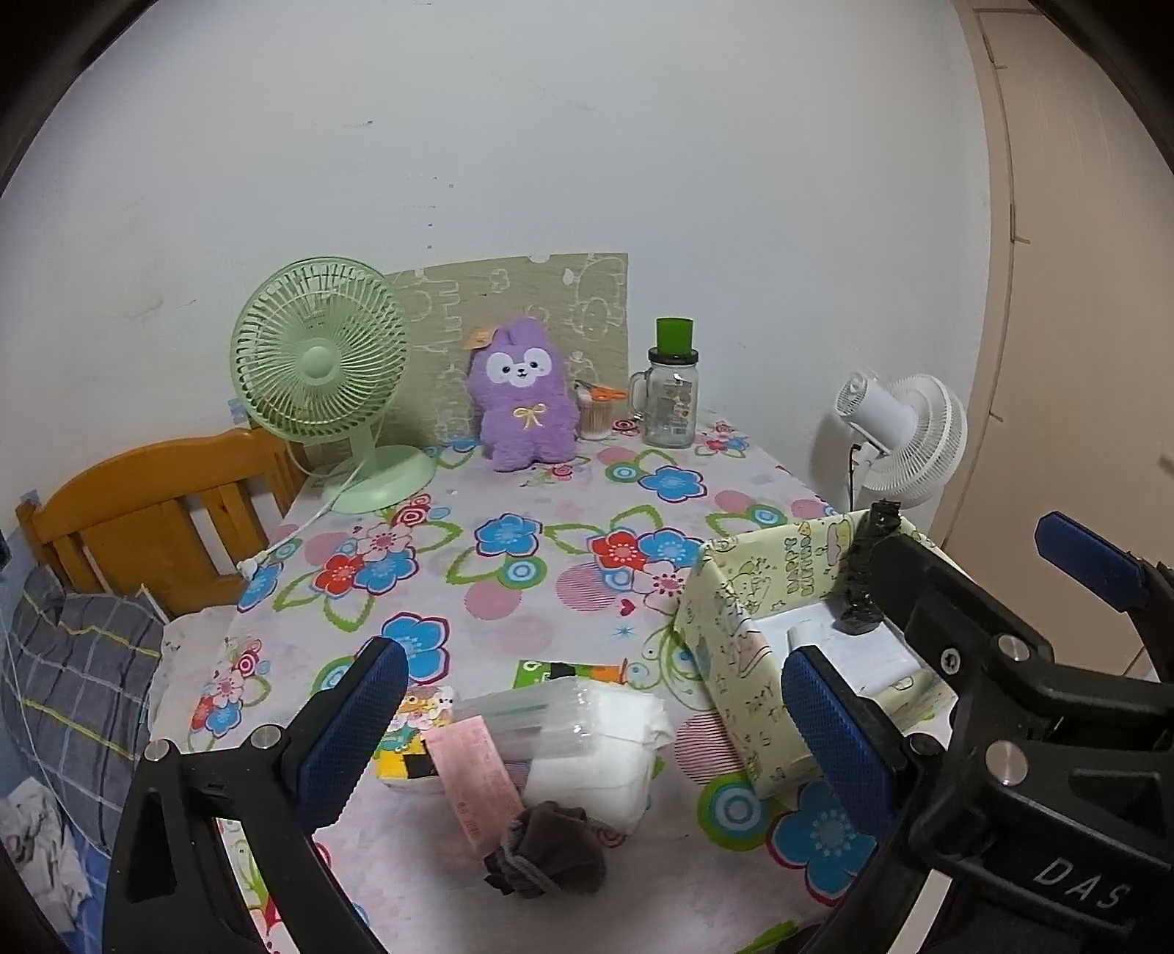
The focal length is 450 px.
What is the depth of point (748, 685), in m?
0.23
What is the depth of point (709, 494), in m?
0.54
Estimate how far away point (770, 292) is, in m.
0.70
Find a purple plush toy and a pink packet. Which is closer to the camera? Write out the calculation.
Purple plush toy: at (515, 376), depth ≈ 58.7 cm
Pink packet: at (475, 776), depth ≈ 22.6 cm
Depths: 22.6 < 58.7
Closer: pink packet
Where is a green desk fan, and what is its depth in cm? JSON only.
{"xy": [320, 339], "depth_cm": 37.9}
